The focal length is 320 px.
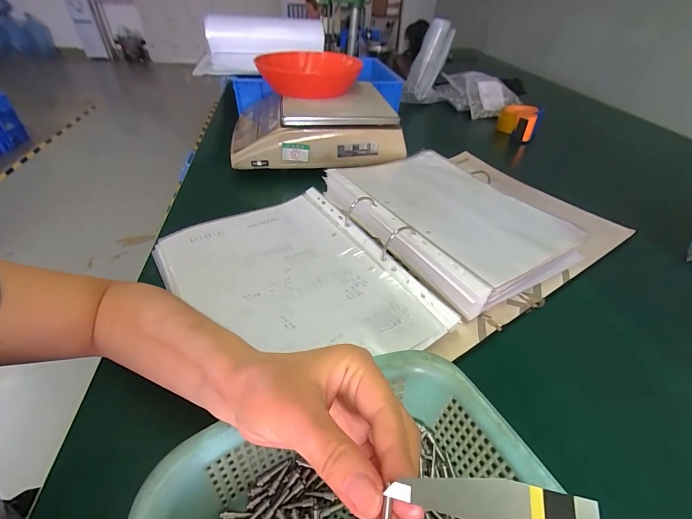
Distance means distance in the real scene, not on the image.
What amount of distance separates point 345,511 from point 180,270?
296 mm

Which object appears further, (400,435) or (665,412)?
(665,412)

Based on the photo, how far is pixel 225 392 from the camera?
0.582 feet

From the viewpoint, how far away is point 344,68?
0.646m

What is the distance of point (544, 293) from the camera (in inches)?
16.03

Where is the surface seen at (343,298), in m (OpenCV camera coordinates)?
(-0.003, 0.043, 0.363)

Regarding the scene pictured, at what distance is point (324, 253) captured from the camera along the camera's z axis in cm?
41.1

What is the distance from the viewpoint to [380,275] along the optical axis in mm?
386

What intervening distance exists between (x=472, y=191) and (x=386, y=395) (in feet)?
1.455

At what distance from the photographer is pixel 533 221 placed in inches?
18.00

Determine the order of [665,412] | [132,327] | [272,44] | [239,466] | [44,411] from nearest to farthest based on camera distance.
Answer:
[239,466] < [132,327] < [665,412] < [44,411] < [272,44]

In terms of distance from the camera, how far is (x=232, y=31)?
2.435ft

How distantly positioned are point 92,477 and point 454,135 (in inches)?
37.82

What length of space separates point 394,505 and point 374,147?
541mm

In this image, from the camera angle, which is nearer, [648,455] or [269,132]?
[648,455]

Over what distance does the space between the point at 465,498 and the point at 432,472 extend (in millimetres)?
149

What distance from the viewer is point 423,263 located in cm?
39.3

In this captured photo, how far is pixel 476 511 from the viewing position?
0.114 meters

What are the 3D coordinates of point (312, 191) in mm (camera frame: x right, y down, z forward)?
(-51, -105, 499)

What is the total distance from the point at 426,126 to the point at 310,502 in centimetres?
94.4

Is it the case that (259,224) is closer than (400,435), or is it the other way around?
(400,435)

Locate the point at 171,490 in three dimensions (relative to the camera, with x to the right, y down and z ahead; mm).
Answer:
(-98, 129, 182)

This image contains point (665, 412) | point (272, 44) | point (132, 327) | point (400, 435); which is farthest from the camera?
point (272, 44)
